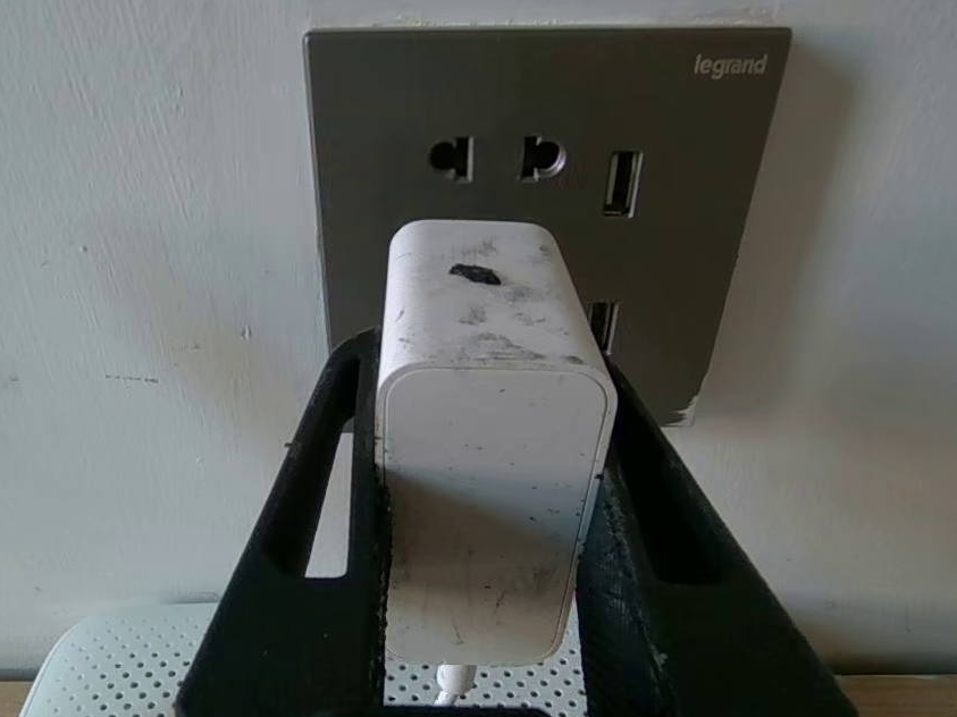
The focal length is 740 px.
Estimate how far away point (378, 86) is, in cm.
14.9
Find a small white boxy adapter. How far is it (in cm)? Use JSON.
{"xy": [493, 393], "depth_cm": 9.3}
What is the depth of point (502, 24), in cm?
14.9
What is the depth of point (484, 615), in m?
0.11
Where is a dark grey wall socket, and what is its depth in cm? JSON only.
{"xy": [584, 132], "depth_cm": 15.4}
